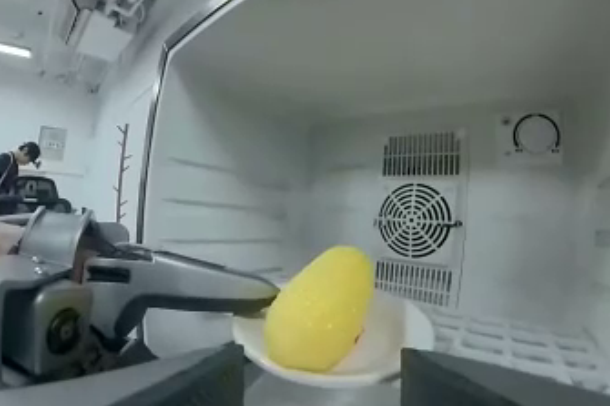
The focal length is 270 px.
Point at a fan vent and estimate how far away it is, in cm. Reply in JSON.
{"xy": [417, 223], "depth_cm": 28.4}
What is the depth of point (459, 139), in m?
0.263
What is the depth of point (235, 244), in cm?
31.2
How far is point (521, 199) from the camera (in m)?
0.227
